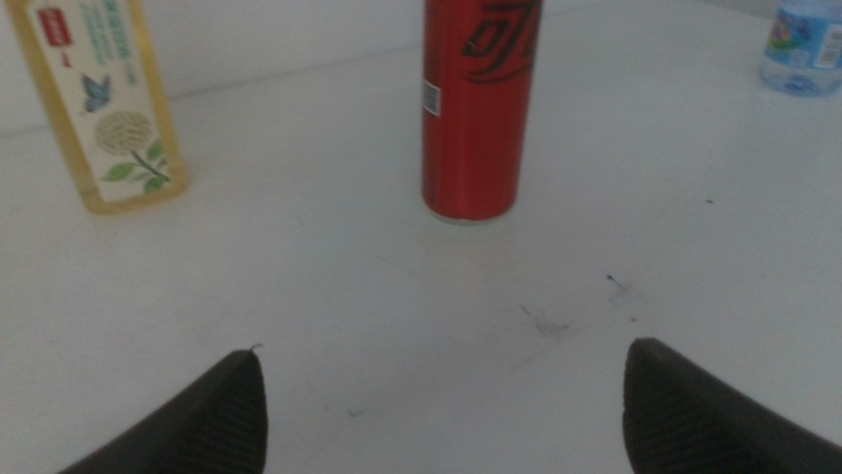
> Suppose someone pokes the yellow bottle at column 83, row 37 so it slides right in the picture; does it go away from the centre or toward the centre of the frame?
toward the centre
> If the arm was aimed at the red can at column 480, row 32 but stopped at the yellow bottle at column 83, row 37, on which side of its target did it miss, left or right?
left
